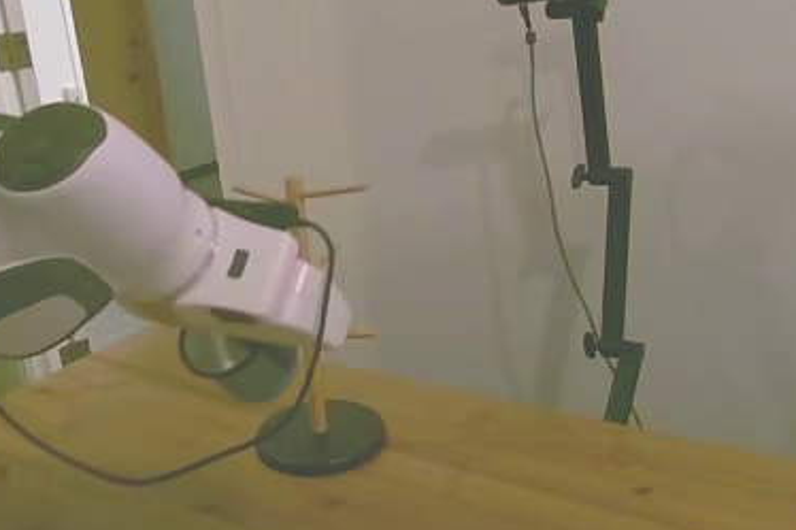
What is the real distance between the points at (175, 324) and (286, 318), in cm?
8.2
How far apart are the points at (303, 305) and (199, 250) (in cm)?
8.3
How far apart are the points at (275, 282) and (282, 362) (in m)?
0.176
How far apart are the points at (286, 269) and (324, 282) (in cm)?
4.0
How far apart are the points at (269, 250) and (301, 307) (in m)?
0.046
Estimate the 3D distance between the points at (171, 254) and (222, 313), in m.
0.058
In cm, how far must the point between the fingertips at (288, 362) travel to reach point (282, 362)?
3.5
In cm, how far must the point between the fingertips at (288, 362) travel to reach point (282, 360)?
3.9
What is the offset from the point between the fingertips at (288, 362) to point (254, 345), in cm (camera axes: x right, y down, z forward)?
-2.9, -2.3, -5.4
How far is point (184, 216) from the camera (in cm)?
53.6
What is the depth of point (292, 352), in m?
0.728
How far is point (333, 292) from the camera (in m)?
0.595
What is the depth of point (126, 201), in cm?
48.9
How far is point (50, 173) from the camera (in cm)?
46.3
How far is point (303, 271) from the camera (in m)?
0.579
